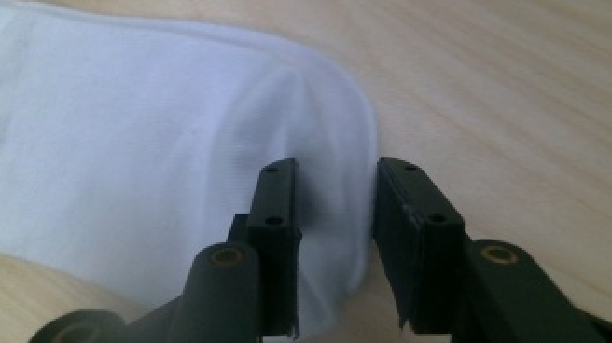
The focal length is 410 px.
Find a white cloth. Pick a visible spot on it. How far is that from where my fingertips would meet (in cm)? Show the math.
Where the fingertips would meet: pixel (333, 191), depth: about 11.2 cm
White cloth: pixel (99, 125), depth: about 12.3 cm
Ahead = object depth - fingertip depth = 12.3 - 11.2 = 1.1 cm
Right of the fingertips: about -7.0 cm
Down from the fingertips: about -1.9 cm
Total distance = sqrt(ahead^2 + right^2 + down^2) = sqrt(1.1^2 + (-7.0)^2 + (-1.9)^2) = 7.3 cm
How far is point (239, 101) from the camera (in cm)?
11.2
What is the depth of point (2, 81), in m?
0.139
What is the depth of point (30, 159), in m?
0.128
